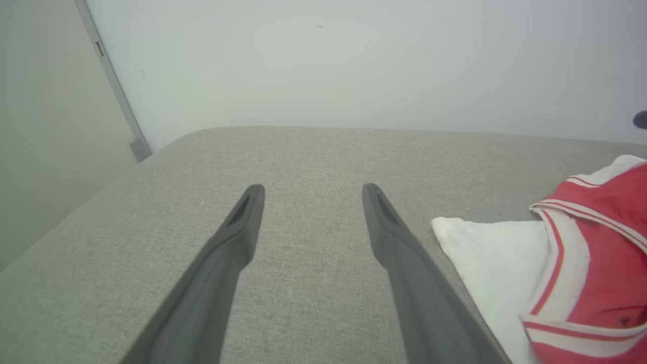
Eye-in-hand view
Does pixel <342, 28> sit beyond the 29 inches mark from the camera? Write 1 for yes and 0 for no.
0
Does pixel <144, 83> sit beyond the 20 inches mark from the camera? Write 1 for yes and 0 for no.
1
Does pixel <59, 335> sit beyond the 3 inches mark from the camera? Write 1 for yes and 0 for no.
1
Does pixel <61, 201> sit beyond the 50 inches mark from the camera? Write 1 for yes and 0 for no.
0
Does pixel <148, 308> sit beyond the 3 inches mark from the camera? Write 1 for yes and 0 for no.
1
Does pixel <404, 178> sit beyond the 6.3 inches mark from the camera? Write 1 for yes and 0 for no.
1
